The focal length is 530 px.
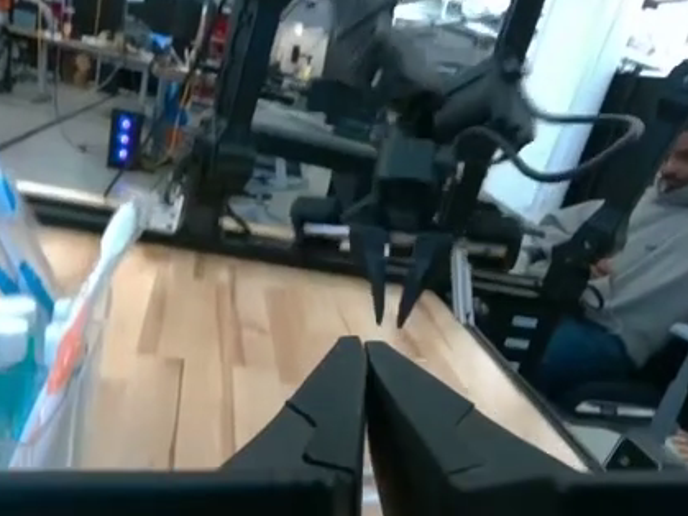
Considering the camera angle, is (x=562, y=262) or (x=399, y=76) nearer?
(x=399, y=76)

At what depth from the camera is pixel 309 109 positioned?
141.1cm

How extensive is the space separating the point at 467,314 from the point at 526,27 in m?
0.394

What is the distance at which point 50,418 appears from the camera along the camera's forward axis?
11.15 inches

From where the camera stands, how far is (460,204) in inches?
31.61

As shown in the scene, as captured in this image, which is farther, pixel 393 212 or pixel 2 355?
pixel 393 212

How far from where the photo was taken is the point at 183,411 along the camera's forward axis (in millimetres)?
414

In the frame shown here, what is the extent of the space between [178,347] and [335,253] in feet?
1.182

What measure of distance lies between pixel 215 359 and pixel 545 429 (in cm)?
33.8

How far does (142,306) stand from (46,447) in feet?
0.918

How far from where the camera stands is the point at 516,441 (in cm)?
6.6

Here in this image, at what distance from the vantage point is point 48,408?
0.282 m

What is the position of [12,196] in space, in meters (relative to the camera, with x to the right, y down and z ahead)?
(-0.188, -0.035, 0.290)

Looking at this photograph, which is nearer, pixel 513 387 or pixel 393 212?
pixel 393 212

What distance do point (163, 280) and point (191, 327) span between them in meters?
0.111

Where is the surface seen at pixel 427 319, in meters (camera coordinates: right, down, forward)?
(0.113, 0.084, 0.730)

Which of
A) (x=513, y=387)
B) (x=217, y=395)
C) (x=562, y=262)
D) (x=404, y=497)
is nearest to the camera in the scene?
(x=404, y=497)

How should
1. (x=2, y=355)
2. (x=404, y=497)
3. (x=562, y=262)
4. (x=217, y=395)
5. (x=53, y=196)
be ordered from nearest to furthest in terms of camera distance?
(x=404, y=497) < (x=2, y=355) < (x=217, y=395) < (x=53, y=196) < (x=562, y=262)

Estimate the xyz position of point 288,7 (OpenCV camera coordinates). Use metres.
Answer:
(-0.067, -0.294, 0.625)

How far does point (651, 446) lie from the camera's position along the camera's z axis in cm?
46.4

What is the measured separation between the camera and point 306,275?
2.490ft

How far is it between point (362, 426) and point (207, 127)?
2.150 ft

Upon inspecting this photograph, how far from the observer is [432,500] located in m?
0.064
